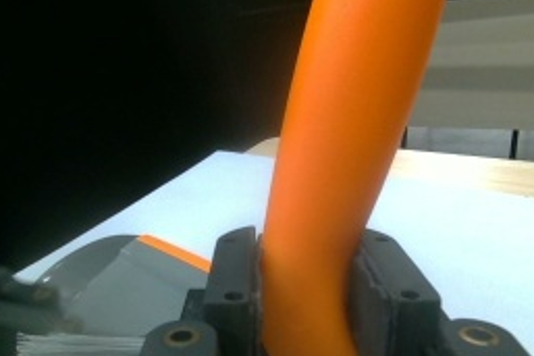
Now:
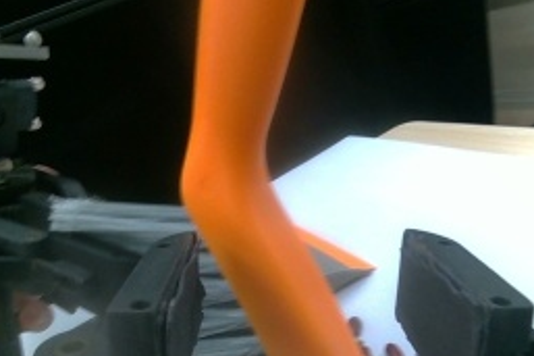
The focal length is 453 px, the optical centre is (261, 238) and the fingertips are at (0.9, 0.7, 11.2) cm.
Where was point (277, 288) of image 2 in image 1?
[297, 351]
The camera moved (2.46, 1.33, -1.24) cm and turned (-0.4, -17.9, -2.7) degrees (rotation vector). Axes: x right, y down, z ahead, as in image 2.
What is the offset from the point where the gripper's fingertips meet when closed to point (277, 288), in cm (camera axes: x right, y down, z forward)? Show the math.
Same point in image 1: (297, 351)
Lens distortion: small
Corrected for the turn = (297, 351) rotated by (0.4, 17.9, 2.7) degrees = (442, 361)
Shift in x = 442 − 277 = 165 px
Pixels from centre = 442 − 261 = 181 px
Depth = (focal length × move right − pixels from centre × move ahead) / shift = (453 × 2.46 − 181 × (-1.24)) / 165 = (1114.38 − (-224.44)) / 165 = 1338.82 / 165 = 8.1 cm
Right of the camera = (x − centre x) × depth / focal length = (277 − 261) × 8.1 / 453 = 0.3 cm
Down from the camera = (y − centre y) × depth / focal length = (288 − 238) × 8.1 / 453 = 0.9 cm
From the fingertips = (right, down, depth) − fingertips = (0.3, 0.9, 8.1) − (0.9, 0.7, 11.2) = (-0.6, 0.2, -3.1) cm
Between the fingers? maybe
